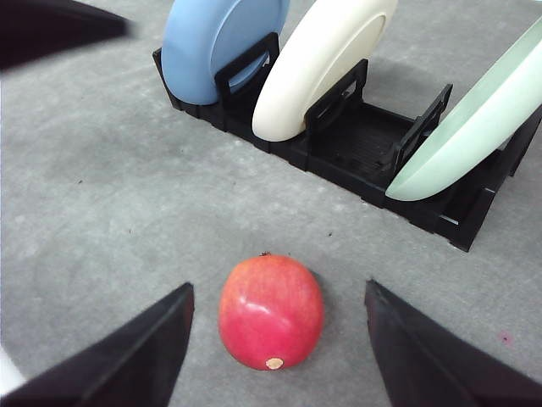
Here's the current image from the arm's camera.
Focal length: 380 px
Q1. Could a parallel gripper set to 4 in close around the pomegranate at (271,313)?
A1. yes

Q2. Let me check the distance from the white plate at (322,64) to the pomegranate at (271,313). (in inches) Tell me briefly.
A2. Around 7.6 in.

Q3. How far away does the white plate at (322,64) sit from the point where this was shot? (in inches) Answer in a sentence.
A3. The camera is 12.0 in from the white plate at (322,64).

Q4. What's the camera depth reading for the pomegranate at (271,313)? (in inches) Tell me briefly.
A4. Estimated at 9.7 in.

